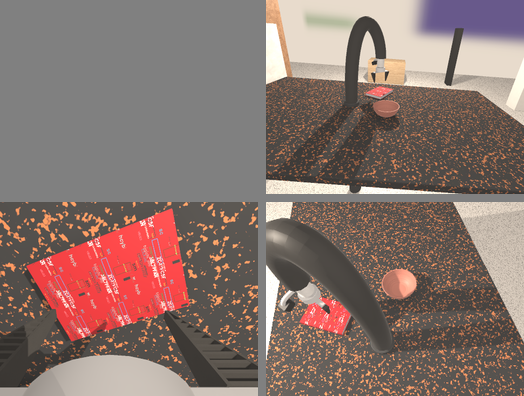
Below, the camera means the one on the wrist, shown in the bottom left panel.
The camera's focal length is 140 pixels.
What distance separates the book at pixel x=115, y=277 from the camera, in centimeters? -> 18.3 centimeters
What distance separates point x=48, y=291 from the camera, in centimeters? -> 18.1 centimeters
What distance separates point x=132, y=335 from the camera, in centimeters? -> 24.8 centimeters
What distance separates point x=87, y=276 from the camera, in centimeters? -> 17.8 centimeters
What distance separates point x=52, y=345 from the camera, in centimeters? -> 24.1 centimeters
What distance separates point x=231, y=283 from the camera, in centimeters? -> 22.5 centimeters
